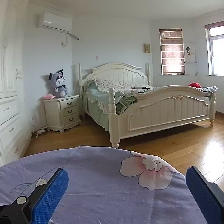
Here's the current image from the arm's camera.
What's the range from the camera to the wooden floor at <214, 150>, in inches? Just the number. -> 51.9
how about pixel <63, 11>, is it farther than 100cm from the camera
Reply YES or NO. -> YES
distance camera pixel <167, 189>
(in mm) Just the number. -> 226
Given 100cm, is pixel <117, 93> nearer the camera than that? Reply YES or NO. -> NO
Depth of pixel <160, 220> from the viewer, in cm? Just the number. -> 16.1
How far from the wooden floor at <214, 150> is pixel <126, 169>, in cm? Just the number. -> 153.0
